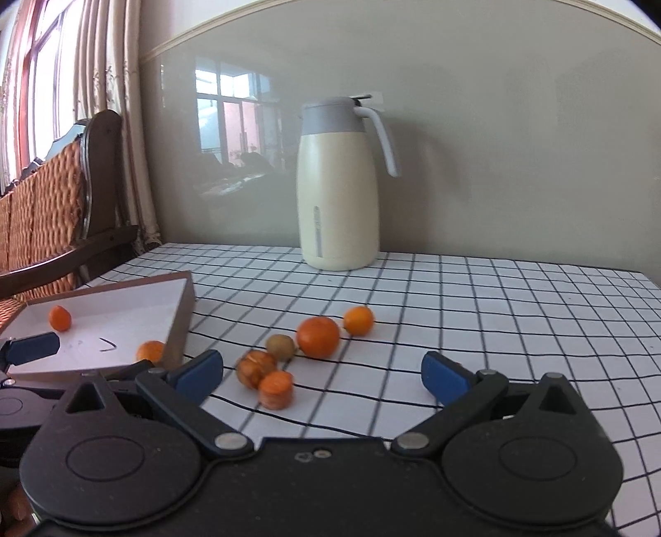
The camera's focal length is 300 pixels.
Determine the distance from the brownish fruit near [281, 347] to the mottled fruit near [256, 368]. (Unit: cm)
4.4 cm
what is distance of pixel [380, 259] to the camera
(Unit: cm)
52.7 cm
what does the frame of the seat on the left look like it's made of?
It looks like dark, polished wood.
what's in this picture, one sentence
A gripper's view of a grid-patterned table with small round fruit-like items, a shallow tray and a cream jug against a glossy wall.
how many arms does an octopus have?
Eight arms
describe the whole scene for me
A table with a white and black grid covering holds a tall jug near the wall and a loose group of small orange and brownish round items in the middle. A shallow tray on the left has two more orange items in it, with a padded bench and a curtained window behind. Black gripper jaws with blue tips show along the bottom.
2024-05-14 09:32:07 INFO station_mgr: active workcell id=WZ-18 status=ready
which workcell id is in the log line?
The workcell id is WZ-18.
